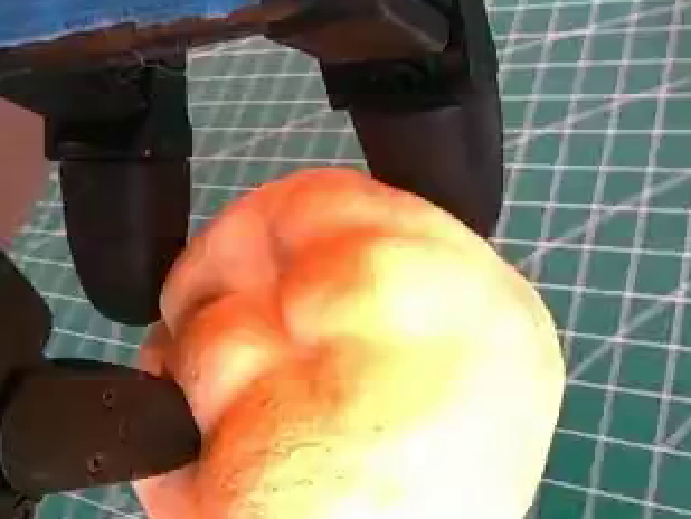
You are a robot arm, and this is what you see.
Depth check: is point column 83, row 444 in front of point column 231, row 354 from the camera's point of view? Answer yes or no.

yes

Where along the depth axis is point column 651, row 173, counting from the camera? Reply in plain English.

0.189 m, roughly.

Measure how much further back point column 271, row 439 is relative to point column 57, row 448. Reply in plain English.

About 0.026 m further away.

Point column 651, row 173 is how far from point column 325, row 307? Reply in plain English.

My estimate is 0.099 m.

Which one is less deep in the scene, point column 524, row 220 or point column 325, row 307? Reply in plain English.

Should be point column 325, row 307.

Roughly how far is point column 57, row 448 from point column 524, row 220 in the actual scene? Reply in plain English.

That's roughly 0.130 m.

